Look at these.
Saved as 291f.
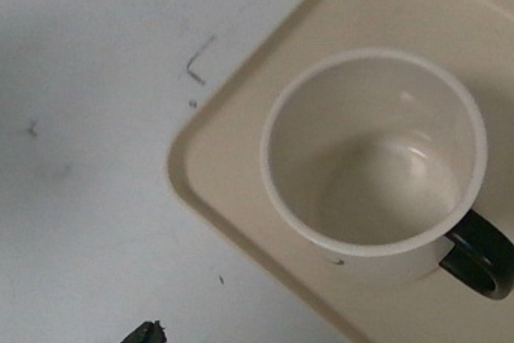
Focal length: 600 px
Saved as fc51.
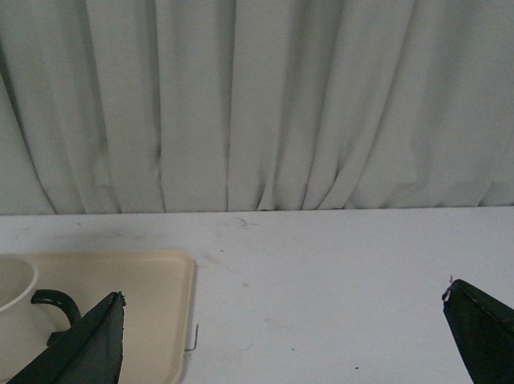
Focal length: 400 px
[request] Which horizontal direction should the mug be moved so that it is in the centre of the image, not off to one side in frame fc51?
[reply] Right
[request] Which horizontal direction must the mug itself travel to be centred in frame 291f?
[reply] Left
